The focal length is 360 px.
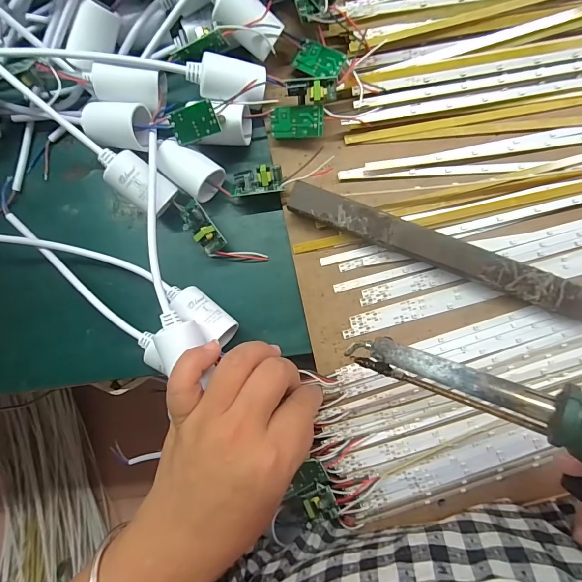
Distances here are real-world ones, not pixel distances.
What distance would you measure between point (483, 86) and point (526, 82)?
3.0 centimetres

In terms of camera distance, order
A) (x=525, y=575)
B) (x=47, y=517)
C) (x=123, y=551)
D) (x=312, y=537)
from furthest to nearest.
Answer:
1. (x=47, y=517)
2. (x=312, y=537)
3. (x=123, y=551)
4. (x=525, y=575)

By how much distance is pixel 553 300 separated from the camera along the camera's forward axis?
23.1cm

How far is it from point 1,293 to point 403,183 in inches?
12.41

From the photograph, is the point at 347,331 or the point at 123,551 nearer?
the point at 123,551

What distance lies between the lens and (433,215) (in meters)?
0.253

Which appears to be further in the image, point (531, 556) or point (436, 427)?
point (436, 427)

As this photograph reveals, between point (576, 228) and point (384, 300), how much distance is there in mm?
140

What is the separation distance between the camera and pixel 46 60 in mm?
247

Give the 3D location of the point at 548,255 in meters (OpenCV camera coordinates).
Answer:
(0.179, -0.025, 0.249)

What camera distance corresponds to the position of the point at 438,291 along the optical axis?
0.254m

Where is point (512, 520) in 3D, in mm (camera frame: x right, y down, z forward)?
(122, 126, 196)

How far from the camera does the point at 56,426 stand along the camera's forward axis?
97.1 cm

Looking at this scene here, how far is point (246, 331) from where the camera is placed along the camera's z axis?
0.869 ft

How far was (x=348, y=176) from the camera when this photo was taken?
261 millimetres

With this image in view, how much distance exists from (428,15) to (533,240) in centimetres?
17.0

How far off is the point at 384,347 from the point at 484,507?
4.75 inches

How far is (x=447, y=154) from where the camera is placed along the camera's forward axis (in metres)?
0.254

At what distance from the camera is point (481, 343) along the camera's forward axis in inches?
9.84

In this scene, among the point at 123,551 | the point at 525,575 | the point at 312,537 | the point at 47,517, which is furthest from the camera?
the point at 47,517

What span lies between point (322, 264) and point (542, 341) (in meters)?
0.161

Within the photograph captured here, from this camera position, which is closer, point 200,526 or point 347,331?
point 200,526

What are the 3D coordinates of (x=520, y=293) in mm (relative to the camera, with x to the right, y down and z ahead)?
(151, 2, 234)
